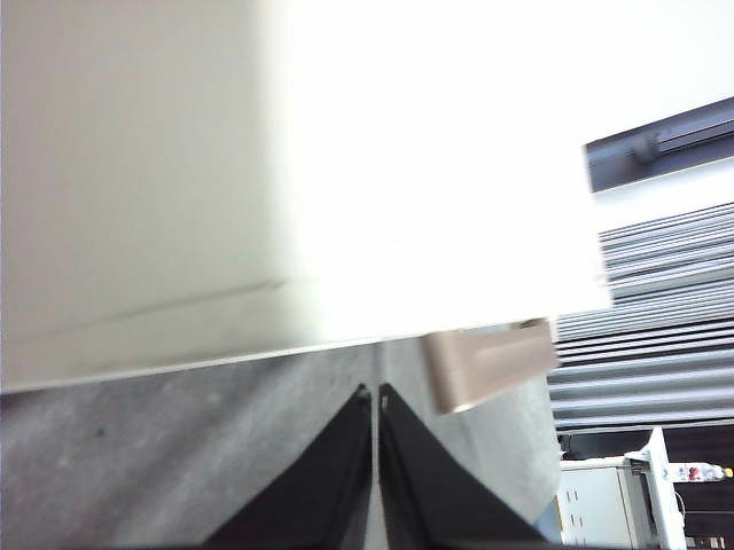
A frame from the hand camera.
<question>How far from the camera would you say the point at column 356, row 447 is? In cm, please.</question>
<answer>about 9.0 cm</answer>
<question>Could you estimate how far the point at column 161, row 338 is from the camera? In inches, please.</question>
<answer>about 4.6 in</answer>
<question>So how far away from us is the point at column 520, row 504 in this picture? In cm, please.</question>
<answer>about 72.3 cm</answer>
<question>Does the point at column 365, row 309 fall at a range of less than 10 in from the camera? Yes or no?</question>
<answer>yes</answer>
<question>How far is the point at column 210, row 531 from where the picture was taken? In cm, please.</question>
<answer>about 30.1 cm</answer>
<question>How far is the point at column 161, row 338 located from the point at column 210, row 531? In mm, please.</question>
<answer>about 232 mm</answer>
